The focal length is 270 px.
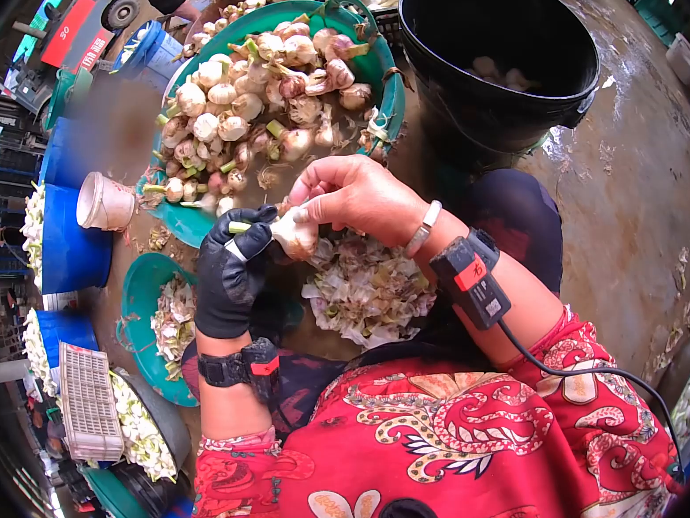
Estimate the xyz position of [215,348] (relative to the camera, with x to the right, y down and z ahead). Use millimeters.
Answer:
(-136, 95, 250)

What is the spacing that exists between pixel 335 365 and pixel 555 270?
37.0 centimetres

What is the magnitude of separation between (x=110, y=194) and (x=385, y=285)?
1262 millimetres

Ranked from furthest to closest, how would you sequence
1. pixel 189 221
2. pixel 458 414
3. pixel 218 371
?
pixel 189 221
pixel 218 371
pixel 458 414

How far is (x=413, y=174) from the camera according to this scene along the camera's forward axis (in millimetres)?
672

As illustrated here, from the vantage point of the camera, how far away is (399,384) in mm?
242

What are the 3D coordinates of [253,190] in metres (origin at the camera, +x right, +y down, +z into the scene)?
(-0.173, -0.127, 0.478)

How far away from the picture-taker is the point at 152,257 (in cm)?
82.0

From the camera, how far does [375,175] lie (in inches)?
8.62

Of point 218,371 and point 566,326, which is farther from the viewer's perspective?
point 218,371

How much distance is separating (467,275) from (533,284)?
0.327ft

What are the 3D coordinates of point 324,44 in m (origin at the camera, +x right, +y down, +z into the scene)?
(-0.038, -0.384, 0.374)

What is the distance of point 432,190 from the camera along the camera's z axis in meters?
0.642

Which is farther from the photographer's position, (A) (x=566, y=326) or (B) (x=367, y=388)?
(B) (x=367, y=388)

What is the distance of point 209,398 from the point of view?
0.246 m

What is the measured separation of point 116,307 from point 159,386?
739 millimetres

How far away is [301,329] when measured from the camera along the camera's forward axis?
2.554ft

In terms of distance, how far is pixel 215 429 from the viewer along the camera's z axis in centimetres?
23.7

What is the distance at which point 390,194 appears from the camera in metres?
0.213

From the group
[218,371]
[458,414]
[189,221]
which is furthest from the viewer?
[189,221]

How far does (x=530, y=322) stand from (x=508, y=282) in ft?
0.145

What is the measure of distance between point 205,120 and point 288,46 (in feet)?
0.643
